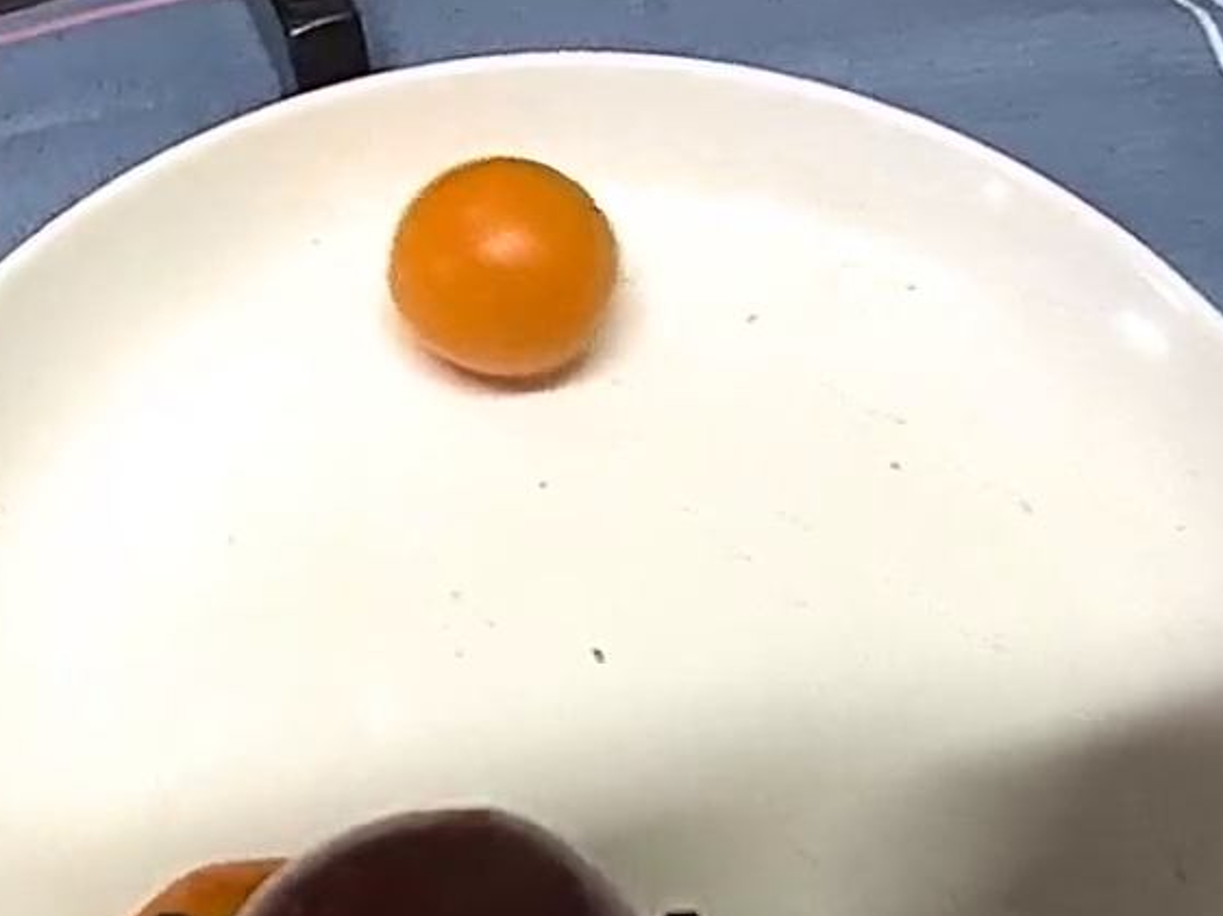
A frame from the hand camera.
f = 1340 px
Input: To move the white plate at x=910, y=603 farther from the middle of the picture, which way would it have to go, right or left?
Output: Right.
Input: Dragging the white plate at x=910, y=603 to the right in the image: toward the centre or away from the centre?
Output: Away from the centre.
